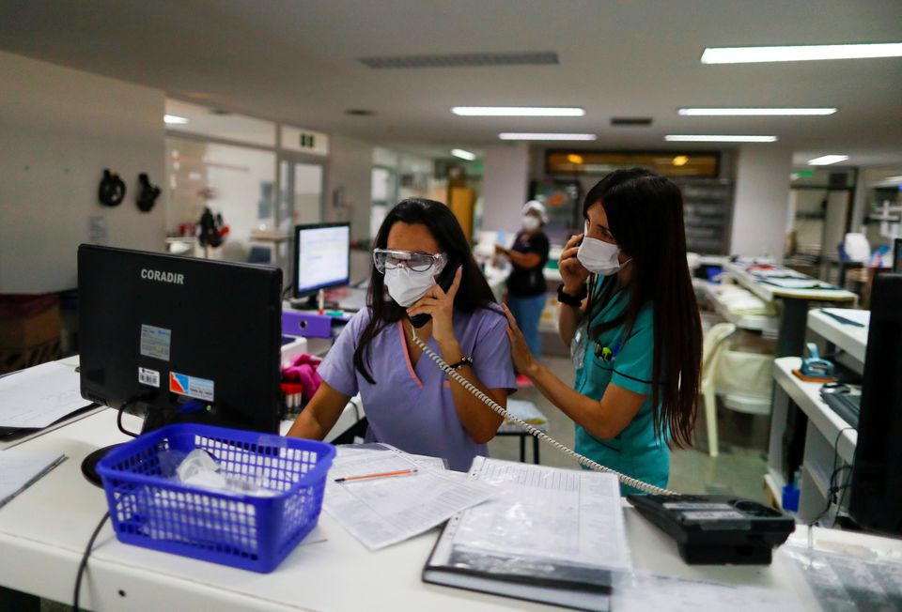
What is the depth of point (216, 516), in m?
1.016
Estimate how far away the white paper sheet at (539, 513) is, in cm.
108.8
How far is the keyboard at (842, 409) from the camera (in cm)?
253.1
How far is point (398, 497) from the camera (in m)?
1.192
